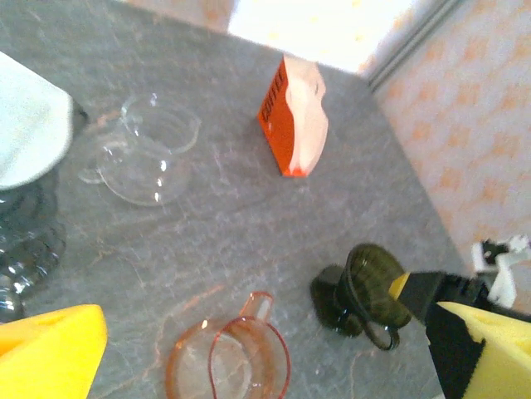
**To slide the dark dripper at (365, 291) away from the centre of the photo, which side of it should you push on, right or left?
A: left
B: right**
A

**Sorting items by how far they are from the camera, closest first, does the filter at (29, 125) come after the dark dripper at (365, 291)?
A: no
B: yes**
A

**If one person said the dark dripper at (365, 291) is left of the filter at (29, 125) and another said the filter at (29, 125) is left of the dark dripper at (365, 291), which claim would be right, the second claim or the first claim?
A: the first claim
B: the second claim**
B

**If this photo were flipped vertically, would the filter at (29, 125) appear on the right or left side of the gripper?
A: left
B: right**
A

